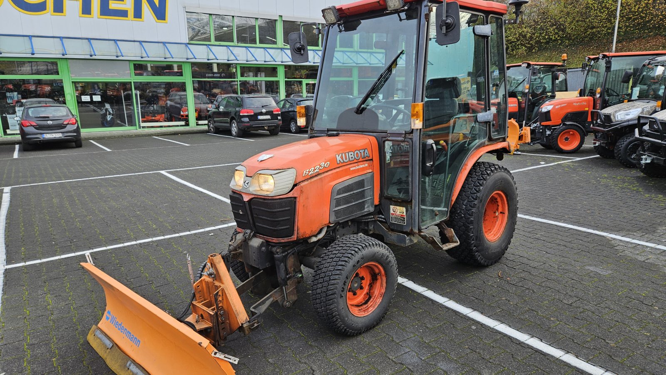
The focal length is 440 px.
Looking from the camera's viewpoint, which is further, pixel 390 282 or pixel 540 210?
pixel 540 210

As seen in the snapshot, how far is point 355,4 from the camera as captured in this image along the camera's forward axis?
3850 mm

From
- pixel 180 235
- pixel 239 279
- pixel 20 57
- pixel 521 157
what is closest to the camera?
pixel 239 279

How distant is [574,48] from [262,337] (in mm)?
29336

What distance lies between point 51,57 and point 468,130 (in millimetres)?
18033

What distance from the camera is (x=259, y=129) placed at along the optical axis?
17453 mm

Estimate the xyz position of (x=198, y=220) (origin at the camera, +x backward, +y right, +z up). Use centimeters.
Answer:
(-650, -200, -49)

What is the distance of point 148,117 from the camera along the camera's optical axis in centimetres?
2009

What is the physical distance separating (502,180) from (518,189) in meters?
4.20

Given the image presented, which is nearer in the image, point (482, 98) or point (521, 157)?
point (482, 98)

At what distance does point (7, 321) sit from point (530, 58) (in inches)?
1199

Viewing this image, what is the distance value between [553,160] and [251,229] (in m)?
9.72

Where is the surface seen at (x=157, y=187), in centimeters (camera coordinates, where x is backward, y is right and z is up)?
(-868, -348, -1)

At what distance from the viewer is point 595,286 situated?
412 centimetres

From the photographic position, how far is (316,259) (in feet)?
11.4

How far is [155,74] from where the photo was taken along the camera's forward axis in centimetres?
1945

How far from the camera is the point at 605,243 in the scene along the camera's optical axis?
5.22 m

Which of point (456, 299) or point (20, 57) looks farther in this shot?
point (20, 57)

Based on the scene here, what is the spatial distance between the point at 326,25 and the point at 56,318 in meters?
3.57

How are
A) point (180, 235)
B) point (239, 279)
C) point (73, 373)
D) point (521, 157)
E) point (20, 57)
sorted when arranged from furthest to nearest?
point (20, 57)
point (521, 157)
point (180, 235)
point (239, 279)
point (73, 373)

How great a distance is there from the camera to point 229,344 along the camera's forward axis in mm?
3365

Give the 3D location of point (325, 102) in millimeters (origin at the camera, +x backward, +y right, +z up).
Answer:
(-4180, -73, 810)

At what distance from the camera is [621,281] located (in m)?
4.23
